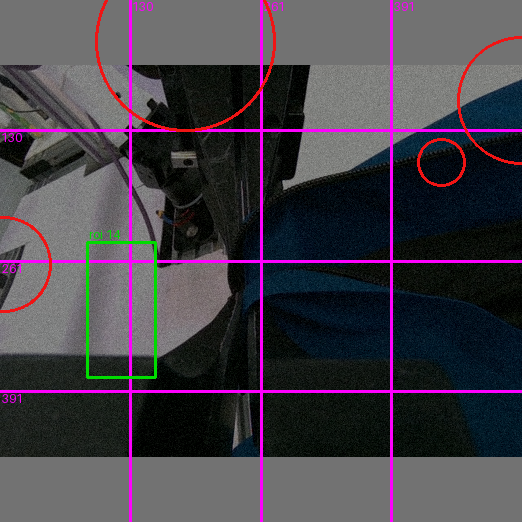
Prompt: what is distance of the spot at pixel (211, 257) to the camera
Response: 44.1 cm

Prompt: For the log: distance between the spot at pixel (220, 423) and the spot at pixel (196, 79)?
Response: 13.6 cm

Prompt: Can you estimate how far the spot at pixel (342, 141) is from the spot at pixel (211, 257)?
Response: 24.7 cm

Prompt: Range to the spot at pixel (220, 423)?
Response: 6.2 cm

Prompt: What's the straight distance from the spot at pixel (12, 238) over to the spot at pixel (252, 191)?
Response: 86.1 cm

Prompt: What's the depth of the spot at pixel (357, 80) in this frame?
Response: 51.2 cm

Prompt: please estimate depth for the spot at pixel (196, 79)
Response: 13.7 cm

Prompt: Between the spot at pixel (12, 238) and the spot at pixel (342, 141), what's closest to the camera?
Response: the spot at pixel (342, 141)

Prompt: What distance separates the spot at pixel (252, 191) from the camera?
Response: 15.8 cm

